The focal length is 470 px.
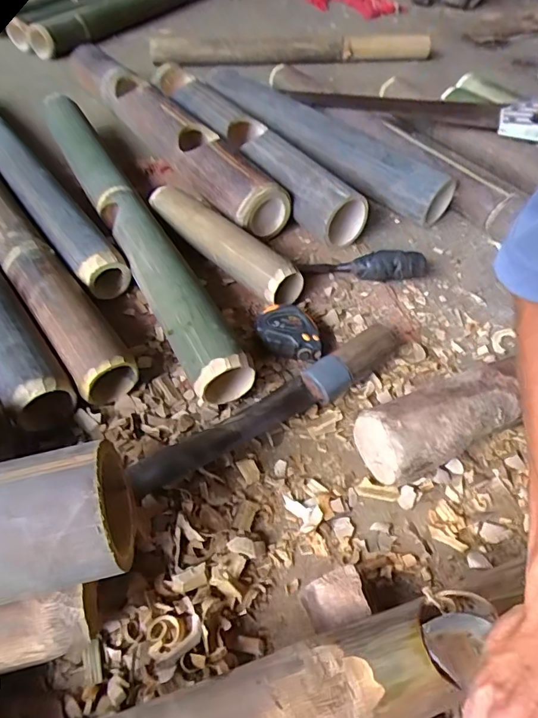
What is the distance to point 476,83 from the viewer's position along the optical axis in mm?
868

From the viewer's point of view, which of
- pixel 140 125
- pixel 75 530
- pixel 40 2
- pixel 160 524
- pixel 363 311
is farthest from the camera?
pixel 40 2

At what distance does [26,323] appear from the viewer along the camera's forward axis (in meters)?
0.471

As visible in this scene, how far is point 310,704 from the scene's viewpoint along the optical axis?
261mm

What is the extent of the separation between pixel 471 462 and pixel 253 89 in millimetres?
712

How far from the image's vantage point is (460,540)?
1.345 ft

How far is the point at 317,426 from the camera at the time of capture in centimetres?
46.6

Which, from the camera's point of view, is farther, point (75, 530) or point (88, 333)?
point (88, 333)

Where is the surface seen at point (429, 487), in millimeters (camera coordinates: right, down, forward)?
(149, 119, 441)

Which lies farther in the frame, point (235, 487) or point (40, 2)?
point (40, 2)

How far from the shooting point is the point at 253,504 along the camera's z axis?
0.423 meters

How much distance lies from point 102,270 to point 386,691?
1.525 feet

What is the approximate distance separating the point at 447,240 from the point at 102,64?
73.7cm

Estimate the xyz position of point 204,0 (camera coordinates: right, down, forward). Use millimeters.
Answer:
(-185, -1026, 1357)

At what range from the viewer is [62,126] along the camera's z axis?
0.765 m

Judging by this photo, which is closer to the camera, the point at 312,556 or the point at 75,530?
the point at 75,530

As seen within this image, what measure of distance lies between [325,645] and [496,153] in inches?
29.44

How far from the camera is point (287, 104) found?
0.795 meters

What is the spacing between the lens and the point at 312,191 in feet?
1.994

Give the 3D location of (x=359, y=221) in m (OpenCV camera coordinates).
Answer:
(0.119, -0.181, 0.627)

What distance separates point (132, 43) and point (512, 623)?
4.484 ft

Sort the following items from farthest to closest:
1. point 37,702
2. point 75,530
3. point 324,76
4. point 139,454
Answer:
1. point 324,76
2. point 139,454
3. point 37,702
4. point 75,530

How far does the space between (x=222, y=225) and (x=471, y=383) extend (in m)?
0.335
